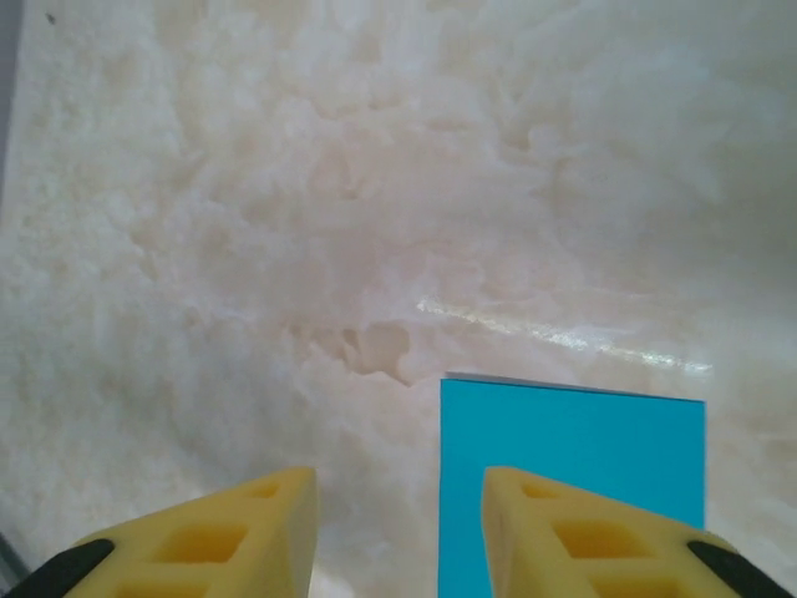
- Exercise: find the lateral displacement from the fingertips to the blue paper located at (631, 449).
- Around 8.0 cm right.
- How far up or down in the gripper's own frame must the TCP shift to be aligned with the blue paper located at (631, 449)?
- Move 4.6 cm down.
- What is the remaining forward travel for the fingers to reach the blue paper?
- 6.0 cm from the fingertips.
